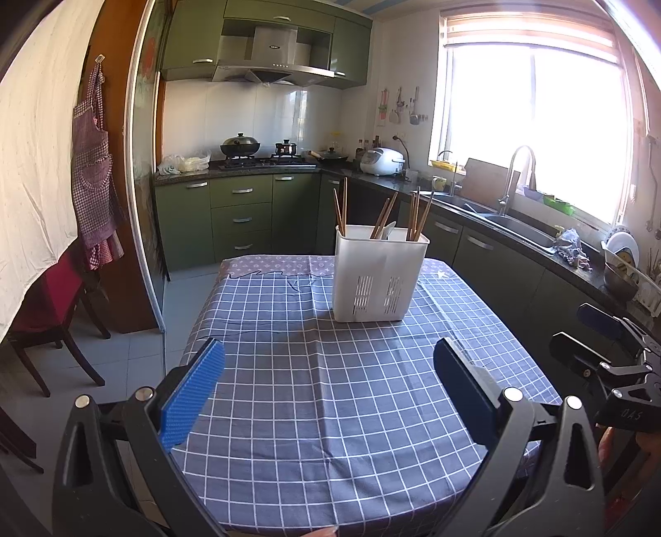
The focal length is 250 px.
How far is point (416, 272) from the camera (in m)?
0.396
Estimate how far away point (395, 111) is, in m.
1.755
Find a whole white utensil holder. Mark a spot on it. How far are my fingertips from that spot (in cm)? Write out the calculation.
Where the fingertips would meet: pixel (328, 337), depth ≈ 13.1 cm
Whole white utensil holder: pixel (375, 278), depth ≈ 39.3 cm
Ahead = object depth − fingertip depth = 39.3 − 13.1 = 26.2 cm
Right of the fingertips ≈ 7.3 cm
Down from the fingertips ≈ -2.3 cm
Total distance = √(ahead² + right² + down²) = √(26.2² + 7.3² + (-2.3)²) = 27.3 cm
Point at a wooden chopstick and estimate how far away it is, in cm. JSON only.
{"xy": [377, 226], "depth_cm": 41.0}
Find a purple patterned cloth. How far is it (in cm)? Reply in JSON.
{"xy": [326, 422], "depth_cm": 26.4}
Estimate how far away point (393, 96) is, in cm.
172.0
